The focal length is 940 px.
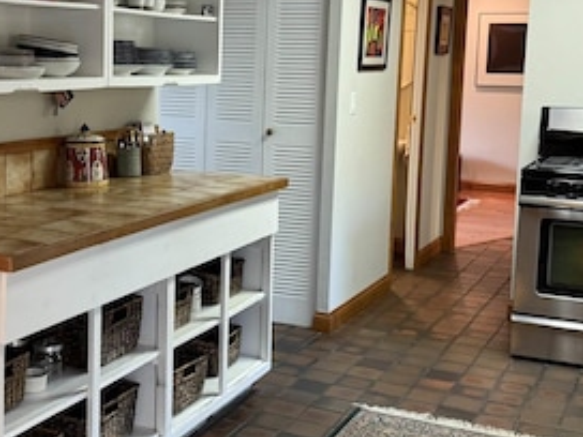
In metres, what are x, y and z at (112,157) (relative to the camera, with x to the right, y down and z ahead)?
(-0.70, -0.24, 3.62)

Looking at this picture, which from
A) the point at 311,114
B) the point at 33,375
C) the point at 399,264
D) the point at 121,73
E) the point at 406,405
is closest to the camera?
the point at 33,375

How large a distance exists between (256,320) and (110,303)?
3.84ft

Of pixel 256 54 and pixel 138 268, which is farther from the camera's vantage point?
pixel 256 54

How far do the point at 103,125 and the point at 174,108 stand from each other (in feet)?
5.05

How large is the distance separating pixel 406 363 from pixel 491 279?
6.46 ft

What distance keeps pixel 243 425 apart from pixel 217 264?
625mm

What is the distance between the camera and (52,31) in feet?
10.1

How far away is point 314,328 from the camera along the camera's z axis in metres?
4.96

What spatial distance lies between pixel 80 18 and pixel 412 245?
154 inches

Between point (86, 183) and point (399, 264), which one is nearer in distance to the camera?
point (86, 183)

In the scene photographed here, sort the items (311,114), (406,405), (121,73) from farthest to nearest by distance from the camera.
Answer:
(311,114) > (406,405) > (121,73)

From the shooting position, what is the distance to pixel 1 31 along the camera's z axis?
2.95 meters

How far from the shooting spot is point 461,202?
30.9ft

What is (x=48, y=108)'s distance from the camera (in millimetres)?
3265

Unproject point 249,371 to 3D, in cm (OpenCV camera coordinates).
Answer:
(-17, 61, 385)

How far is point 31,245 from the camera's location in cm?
233

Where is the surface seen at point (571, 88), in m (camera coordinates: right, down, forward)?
(1.43, -0.68, 5.06)

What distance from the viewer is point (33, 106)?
3.18 m

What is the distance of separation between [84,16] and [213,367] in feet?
4.72

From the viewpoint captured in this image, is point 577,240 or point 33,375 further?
point 577,240

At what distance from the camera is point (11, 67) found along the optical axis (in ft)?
8.83

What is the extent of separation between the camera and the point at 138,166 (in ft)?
11.8
